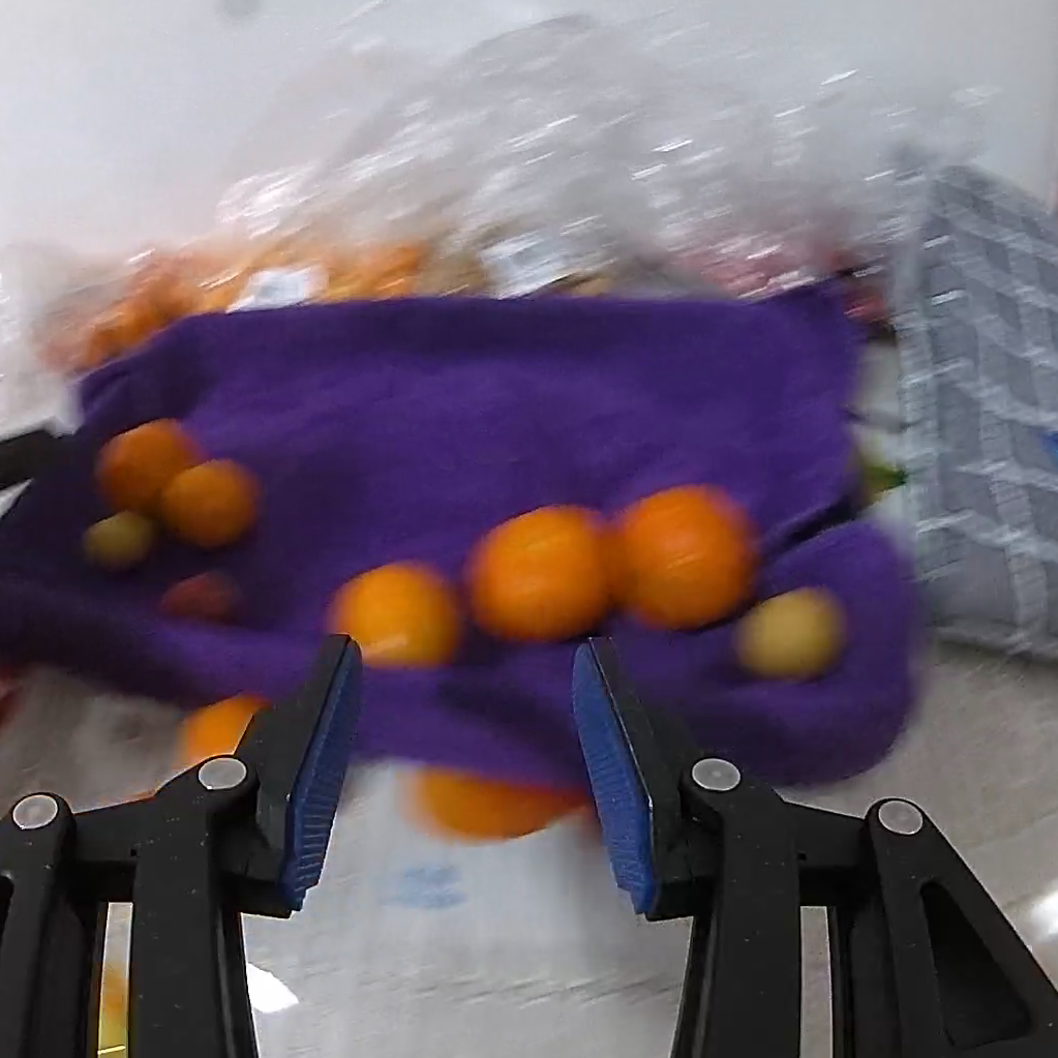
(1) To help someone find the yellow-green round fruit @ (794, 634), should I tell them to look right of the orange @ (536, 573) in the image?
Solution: yes
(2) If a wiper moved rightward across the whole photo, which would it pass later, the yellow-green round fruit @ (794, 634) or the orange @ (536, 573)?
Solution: the yellow-green round fruit
